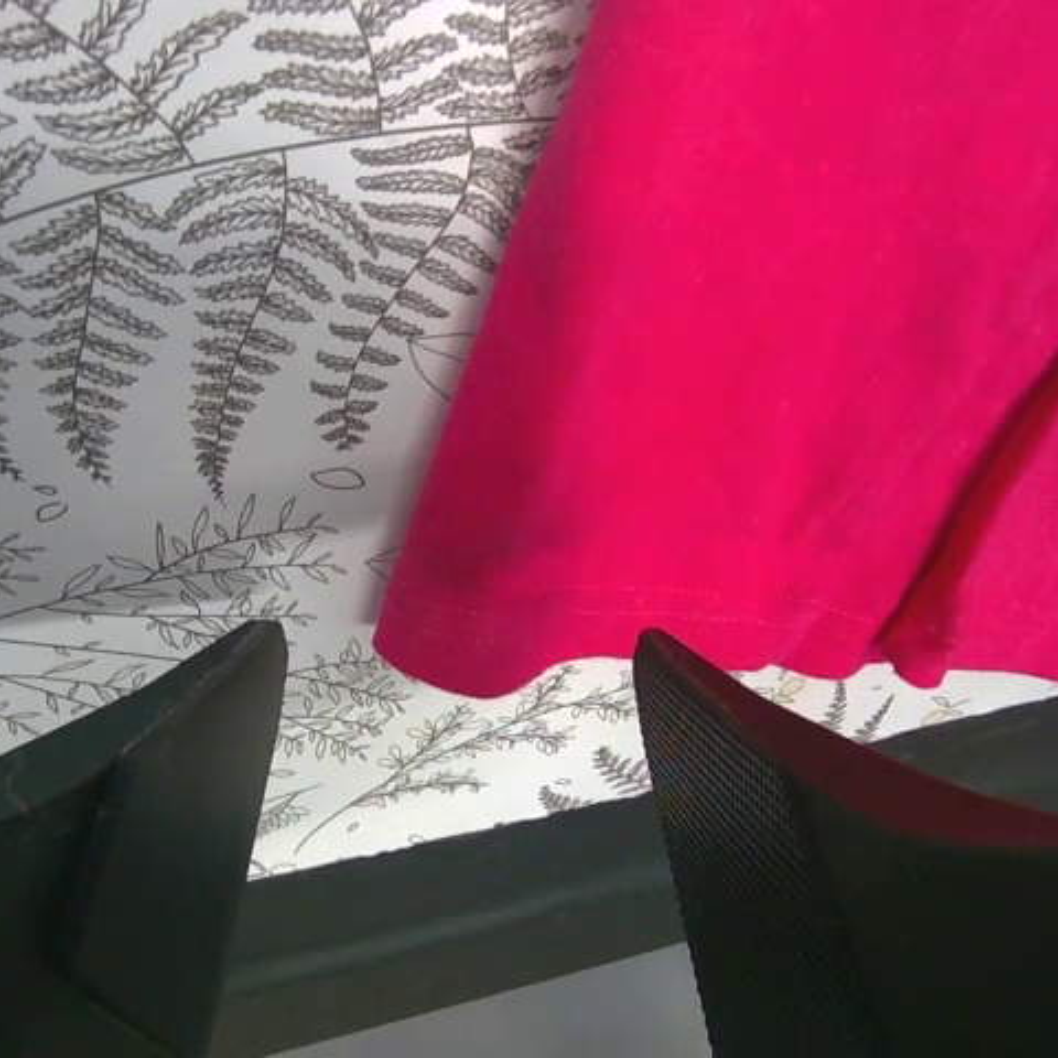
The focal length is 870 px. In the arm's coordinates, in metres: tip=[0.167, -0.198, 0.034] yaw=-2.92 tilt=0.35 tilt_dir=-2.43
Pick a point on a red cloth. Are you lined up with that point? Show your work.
Red cloth: pixel (821, 395)
Going straight down, the gripper lands at: (426, 582)
Offset right in the picture ≈ 0.077 m
Offset up in the picture ≈ 0.027 m
Picture right, in the arm's axes = (cos(yaw), sin(yaw)) = (cos(-2.92), sin(-2.92)) = (-0.976, -0.220)
Picture up, in the arm's axes = (-sin(yaw), cos(yaw)) = (0.220, -0.976)
Move = offset right · picture right + offset up · picture up = 0.077 · (-0.976, -0.220) + 0.027 · (0.220, -0.976) = (-0.069, -0.043) m
Target = tip + move = (0.167, -0.198) + (-0.069, -0.043) = (0.098, -0.241) m
Distance to move = √((-0.069)² + (-0.043)²) = 0.081 m
Lined up (within 0.02 m)? 0.081 ≥ 0.02, so no
